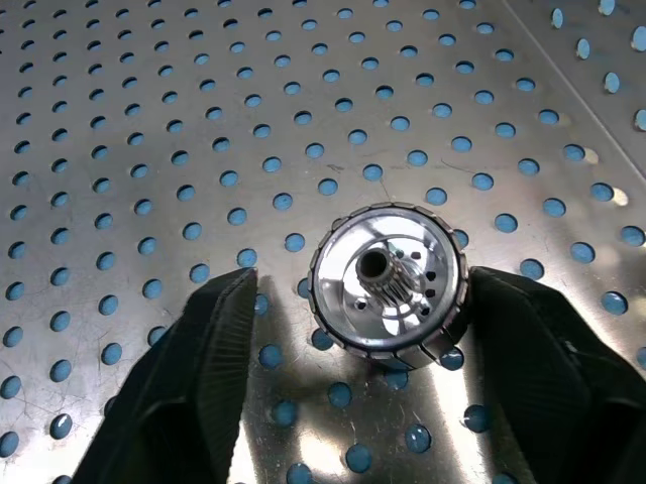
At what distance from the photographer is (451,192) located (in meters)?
0.12

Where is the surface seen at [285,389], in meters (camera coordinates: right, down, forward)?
(-0.008, 0.039, 0.107)

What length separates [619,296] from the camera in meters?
0.10

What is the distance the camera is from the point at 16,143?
0.16 metres

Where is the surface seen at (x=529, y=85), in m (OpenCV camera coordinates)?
(0.077, -0.057, 0.140)

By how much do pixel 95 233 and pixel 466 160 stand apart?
12.8cm

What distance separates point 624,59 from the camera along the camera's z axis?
135mm

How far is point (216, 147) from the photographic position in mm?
148

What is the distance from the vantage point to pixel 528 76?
14.1cm

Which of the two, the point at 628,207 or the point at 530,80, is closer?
the point at 628,207

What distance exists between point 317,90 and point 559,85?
0.09m

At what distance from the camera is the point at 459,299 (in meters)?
0.09

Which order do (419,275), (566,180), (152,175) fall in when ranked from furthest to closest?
(152,175), (566,180), (419,275)

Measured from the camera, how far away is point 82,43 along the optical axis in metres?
0.18

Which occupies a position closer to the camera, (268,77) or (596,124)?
(596,124)

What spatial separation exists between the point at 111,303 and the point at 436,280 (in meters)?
0.10

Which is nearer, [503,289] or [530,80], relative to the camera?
[503,289]

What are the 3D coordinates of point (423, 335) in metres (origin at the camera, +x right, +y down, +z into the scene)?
(0.025, 0.021, 0.090)

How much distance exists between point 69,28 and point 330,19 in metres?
0.13

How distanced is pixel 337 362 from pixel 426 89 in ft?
0.34

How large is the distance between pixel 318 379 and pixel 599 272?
8.2 centimetres

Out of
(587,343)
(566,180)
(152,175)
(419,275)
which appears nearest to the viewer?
(587,343)

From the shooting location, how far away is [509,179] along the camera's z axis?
123 millimetres
